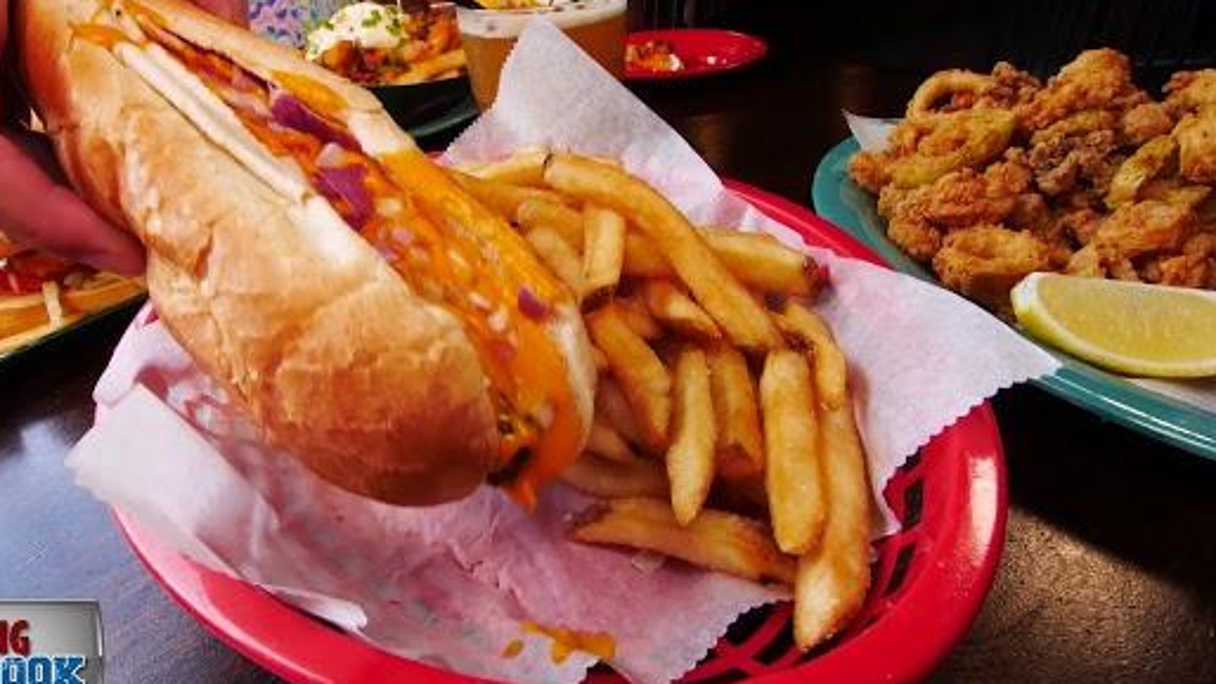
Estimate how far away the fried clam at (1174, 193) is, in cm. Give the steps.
Edge pixels: (1145, 186), (1207, 198)
True span ≈ 2.2 cm
Span in the image = √((1207 − 1145)² + (198 − 186)²) = 63 px
Focal length ≈ 1070 px
Distance from the camera = focal length × true span ÷ span in the image = 1070 × 2.2 ÷ 63 = 37.4 cm
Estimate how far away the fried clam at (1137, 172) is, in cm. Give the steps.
Edge pixels: (1105, 202), (1175, 139)
True span ≈ 3.4 cm
Span in the image = √((1175 − 1105)² + (202 − 139)²) = 94 px
Distance from the camera = focal length × true span ÷ span in the image = 1070 × 3.4 ÷ 94 = 38.7 cm
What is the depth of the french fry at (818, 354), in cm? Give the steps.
Edge pixels: (785, 301), (842, 406)
True span ≈ 3.4 cm
Span in the image = √((842 − 785)² + (406 − 301)²) = 119 px
Distance from the camera = focal length × true span ÷ span in the image = 1070 × 3.4 ÷ 119 = 30.6 cm
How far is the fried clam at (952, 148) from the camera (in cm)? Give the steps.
Edge pixels: (888, 168), (1016, 125)
True span ≈ 5.2 cm
Span in the image = √((1016 − 888)² + (168 − 125)²) = 135 px
Distance from the camera = focal length × true span ÷ span in the image = 1070 × 5.2 ÷ 135 = 41.2 cm
